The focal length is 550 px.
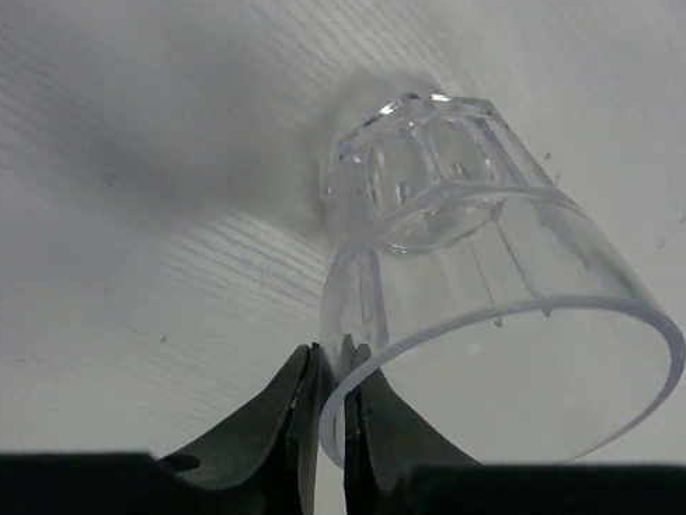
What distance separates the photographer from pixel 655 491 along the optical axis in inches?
1.26

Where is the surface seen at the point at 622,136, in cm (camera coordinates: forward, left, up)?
(21.4, -11.0, 4.7)

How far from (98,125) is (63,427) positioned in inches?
4.58

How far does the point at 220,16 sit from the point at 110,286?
93 millimetres

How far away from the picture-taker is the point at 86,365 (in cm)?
19.6

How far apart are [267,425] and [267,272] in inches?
4.66

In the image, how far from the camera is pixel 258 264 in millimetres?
197

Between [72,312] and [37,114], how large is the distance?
0.07m

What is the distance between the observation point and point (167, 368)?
206 millimetres

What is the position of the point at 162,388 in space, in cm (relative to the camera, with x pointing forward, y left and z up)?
(20.9, 7.0, -5.0)

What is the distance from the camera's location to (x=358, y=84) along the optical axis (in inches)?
6.99

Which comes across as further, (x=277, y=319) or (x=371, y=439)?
(x=277, y=319)

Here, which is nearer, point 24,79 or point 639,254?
point 24,79

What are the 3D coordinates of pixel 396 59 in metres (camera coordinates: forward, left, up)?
(0.177, -0.017, 0.063)

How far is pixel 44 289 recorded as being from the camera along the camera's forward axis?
0.18 m

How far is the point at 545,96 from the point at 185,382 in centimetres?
17.1

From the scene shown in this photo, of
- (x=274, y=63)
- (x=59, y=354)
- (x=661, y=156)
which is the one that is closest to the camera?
(x=274, y=63)

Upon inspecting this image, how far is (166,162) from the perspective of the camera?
17.2cm

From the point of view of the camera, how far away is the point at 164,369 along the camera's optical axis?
0.21 meters

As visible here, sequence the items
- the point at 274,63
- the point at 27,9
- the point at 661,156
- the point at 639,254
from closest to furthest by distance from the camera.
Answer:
the point at 27,9
the point at 274,63
the point at 661,156
the point at 639,254

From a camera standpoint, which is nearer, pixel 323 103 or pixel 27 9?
pixel 27 9

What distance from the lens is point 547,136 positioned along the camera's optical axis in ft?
0.67

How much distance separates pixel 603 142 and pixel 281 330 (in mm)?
146
